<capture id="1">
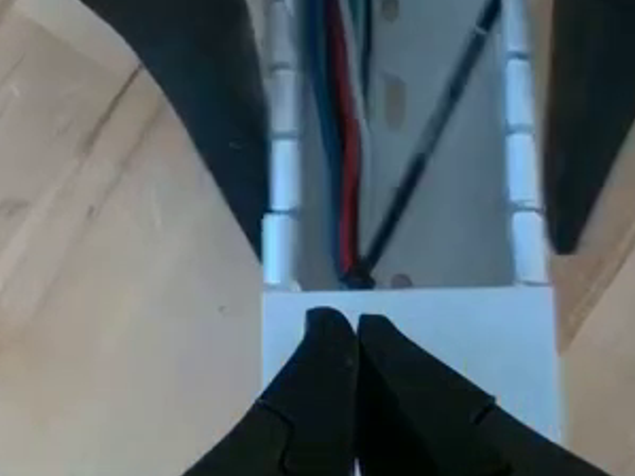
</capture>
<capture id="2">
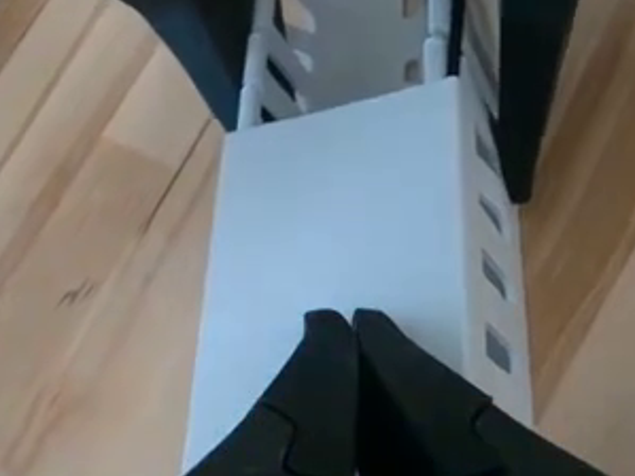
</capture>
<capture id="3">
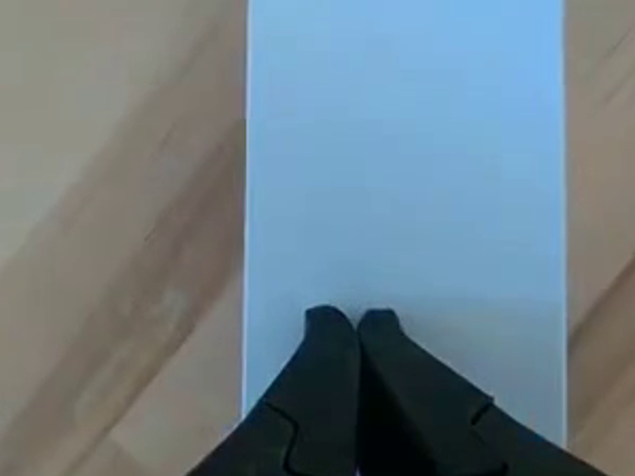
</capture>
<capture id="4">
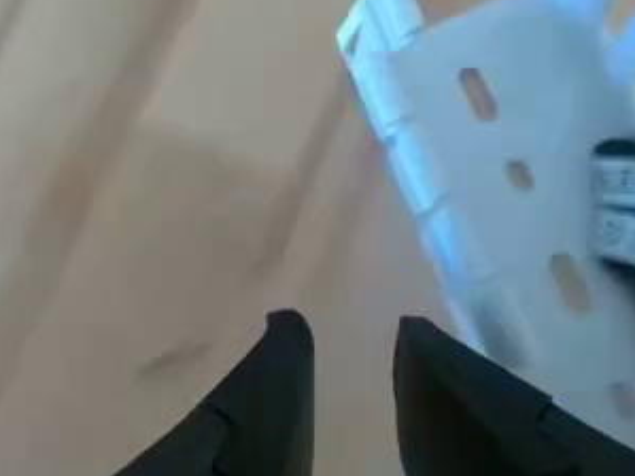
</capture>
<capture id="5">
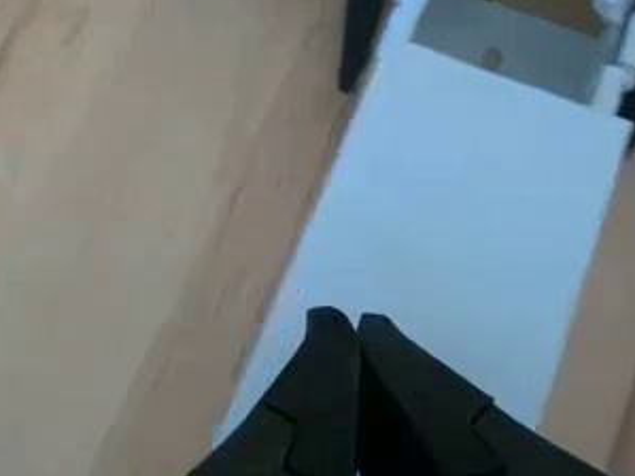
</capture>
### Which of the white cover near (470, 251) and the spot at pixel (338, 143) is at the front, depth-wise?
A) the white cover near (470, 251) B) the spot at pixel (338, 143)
A) the white cover near (470, 251)

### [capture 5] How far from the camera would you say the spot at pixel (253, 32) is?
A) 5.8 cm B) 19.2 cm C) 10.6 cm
B) 19.2 cm

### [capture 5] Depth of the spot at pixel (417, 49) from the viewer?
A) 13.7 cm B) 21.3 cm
A) 13.7 cm

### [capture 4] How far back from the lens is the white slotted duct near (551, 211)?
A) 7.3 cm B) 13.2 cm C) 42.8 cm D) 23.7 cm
B) 13.2 cm

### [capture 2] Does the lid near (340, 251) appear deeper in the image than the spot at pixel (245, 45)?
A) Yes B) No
B) No

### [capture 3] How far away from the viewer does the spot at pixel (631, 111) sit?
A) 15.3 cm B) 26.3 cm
A) 15.3 cm

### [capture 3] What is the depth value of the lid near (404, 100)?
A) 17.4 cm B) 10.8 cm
B) 10.8 cm

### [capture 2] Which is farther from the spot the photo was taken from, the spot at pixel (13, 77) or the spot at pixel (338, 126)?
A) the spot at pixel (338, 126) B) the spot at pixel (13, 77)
B) the spot at pixel (13, 77)

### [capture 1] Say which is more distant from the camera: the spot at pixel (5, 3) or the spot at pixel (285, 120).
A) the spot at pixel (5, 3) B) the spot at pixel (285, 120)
A) the spot at pixel (5, 3)

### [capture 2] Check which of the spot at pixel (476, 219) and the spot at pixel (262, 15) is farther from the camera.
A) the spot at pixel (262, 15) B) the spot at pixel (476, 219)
A) the spot at pixel (262, 15)

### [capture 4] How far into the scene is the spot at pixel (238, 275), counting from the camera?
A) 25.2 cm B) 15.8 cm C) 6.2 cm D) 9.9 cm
B) 15.8 cm

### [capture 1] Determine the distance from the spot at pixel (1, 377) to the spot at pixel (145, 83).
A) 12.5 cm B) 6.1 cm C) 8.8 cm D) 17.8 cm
C) 8.8 cm

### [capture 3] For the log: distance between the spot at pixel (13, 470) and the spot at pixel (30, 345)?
2.9 cm

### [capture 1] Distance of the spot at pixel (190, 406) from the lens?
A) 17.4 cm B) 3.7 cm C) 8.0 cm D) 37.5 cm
A) 17.4 cm

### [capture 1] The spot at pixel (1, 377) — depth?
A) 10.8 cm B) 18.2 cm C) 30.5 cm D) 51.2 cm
B) 18.2 cm

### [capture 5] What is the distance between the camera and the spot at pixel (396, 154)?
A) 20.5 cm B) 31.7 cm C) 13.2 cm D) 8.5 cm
C) 13.2 cm

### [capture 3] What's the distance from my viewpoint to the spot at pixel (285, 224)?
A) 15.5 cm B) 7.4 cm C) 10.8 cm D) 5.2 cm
C) 10.8 cm

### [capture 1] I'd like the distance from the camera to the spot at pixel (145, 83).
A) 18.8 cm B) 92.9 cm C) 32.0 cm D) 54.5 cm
A) 18.8 cm

